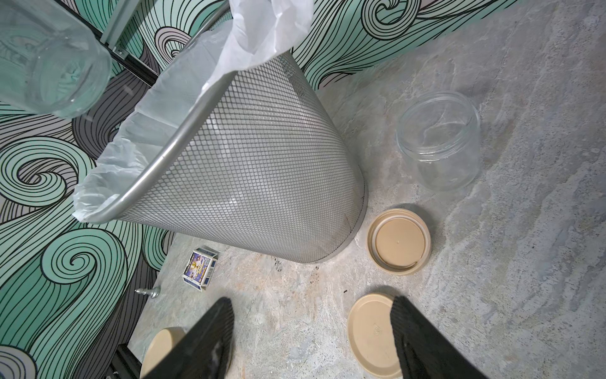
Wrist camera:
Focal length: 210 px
How far ahead along the tool axis is the lid at [398, 232] from the TCP (mm)? Answer: 180 mm
Looking at the gripper, is the lid at [398, 232] off to its left or its right? Answer: Right
